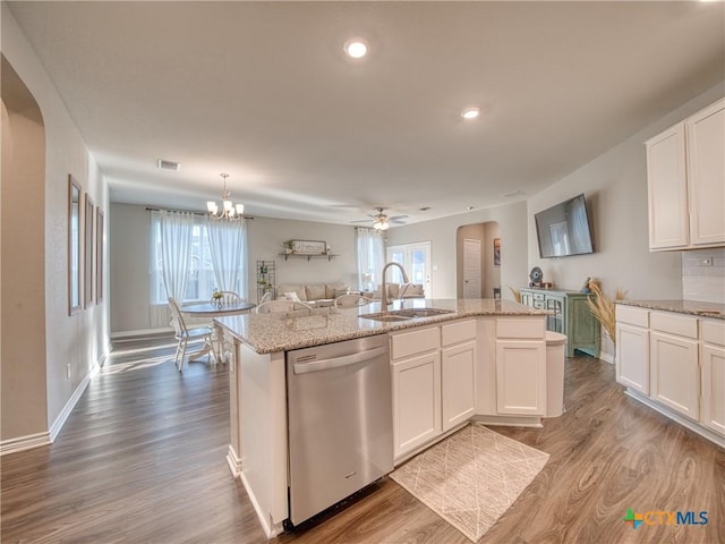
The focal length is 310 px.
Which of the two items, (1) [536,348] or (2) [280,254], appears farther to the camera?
(2) [280,254]

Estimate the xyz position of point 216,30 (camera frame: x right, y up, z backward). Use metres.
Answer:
(-0.82, 1.37, -1.74)

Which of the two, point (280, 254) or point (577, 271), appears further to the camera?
point (280, 254)

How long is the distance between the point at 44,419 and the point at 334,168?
3.59m

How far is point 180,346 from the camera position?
4.08 meters

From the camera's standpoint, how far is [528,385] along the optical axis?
236 cm

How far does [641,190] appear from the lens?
331 cm

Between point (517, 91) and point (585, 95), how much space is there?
60 cm

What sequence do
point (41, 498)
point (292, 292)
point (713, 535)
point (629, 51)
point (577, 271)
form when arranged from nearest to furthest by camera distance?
point (713, 535)
point (41, 498)
point (629, 51)
point (577, 271)
point (292, 292)

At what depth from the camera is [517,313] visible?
2330 mm

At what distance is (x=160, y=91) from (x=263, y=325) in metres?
1.96

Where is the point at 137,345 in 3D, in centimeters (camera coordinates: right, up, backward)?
(-384, -125, -525)

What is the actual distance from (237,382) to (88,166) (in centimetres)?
345

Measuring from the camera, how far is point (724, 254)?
97.0 inches

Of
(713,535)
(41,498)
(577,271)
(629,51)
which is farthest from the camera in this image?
(577,271)

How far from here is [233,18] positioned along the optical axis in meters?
1.66

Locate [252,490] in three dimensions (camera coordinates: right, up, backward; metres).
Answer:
(-0.60, -1.18, -1.67)

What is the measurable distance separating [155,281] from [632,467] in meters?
7.37

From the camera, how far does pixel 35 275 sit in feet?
7.02

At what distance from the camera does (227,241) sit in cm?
696

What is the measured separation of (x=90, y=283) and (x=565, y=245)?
6.30m

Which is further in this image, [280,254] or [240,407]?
[280,254]

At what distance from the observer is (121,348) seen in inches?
197
